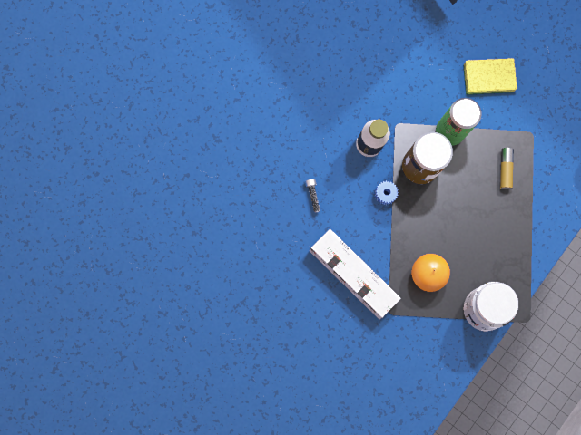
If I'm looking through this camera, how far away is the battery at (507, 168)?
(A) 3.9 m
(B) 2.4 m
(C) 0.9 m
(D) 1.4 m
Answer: B
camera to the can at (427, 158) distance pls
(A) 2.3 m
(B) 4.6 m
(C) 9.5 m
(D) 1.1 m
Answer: A
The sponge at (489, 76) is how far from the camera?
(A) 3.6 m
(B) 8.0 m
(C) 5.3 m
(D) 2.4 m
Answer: D
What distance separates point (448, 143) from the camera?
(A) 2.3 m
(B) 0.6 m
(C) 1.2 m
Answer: A
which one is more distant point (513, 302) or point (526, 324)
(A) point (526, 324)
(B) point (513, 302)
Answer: A
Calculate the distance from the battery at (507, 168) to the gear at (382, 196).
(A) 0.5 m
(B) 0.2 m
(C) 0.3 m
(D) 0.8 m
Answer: B
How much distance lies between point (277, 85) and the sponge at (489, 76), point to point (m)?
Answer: 0.4 m
